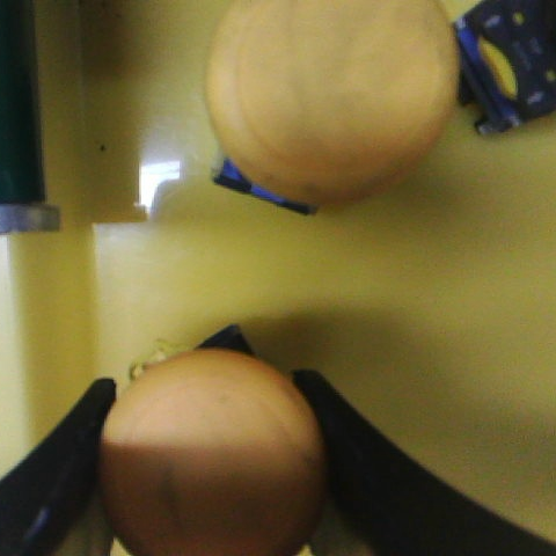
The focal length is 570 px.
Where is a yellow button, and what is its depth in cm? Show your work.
Location: (498, 68)
Edges: (484, 40), (516, 96)
Apparent size = sqrt((516 - 484)^2 + (96 - 40)^2) = 64 px
Actual size: about 1.4 cm
Depth = focal length * actual size / apparent size = 570 * 1.4 / 64 = 12.5 cm
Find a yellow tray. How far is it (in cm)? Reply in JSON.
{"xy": [437, 349], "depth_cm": 16.5}
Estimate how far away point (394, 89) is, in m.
0.086
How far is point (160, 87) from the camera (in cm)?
16.3
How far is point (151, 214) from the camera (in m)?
0.166
